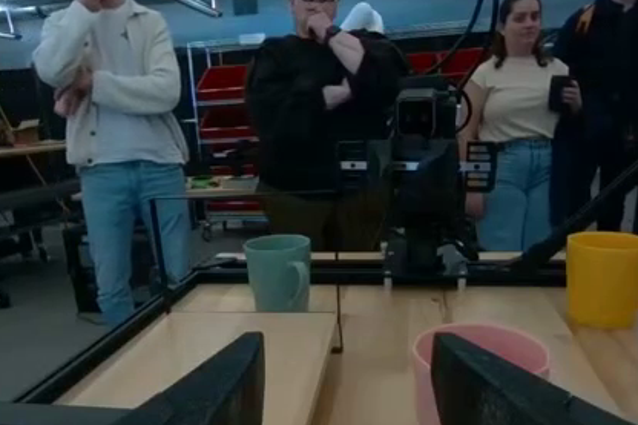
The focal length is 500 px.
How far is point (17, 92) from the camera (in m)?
4.108
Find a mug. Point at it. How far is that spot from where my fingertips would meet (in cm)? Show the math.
Where the fingertips would meet: at (358, 360), depth ≈ 11.0 cm
Mug: at (609, 255), depth ≈ 55.7 cm
Ahead = object depth − fingertip depth = 55.7 − 11.0 = 44.7 cm
Right of the fingertips ≈ 32.6 cm
Down from the fingertips ≈ -3.9 cm
Distance = √(ahead² + right² + down²) = √(44.7² + 32.6² + (-3.9)²) = 55.5 cm
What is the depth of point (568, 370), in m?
0.490
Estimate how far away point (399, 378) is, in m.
0.467
